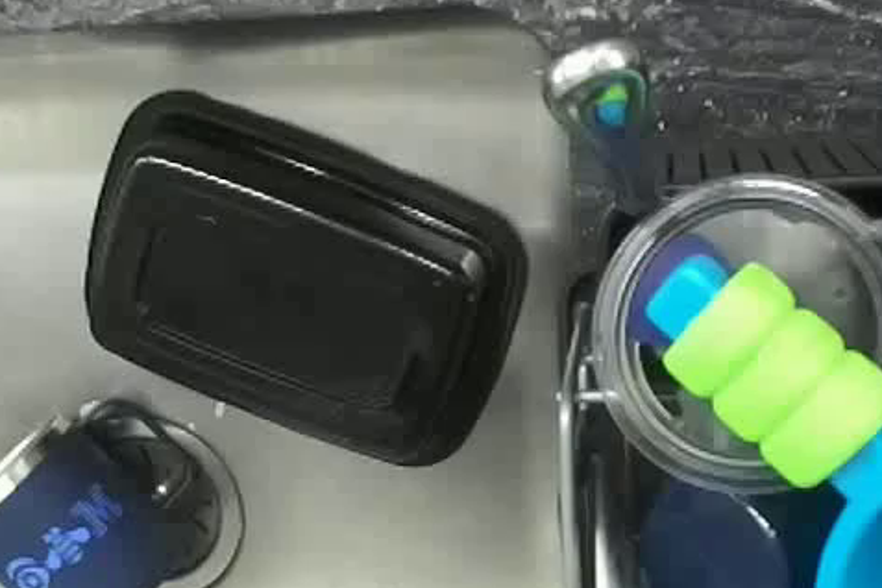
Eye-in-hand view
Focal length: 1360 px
Operator: When the cup is moved to the black tub @ (293,291), does it go right or left in the photo?
Robot: right
Operator: is the black tub @ (293,291) narrow enough for a gripper opening of 0.3 meters? True or false?
Robot: True
Operator: In the picture, does the path from the black tub @ (293,291) to the drain go down or up?
Robot: down
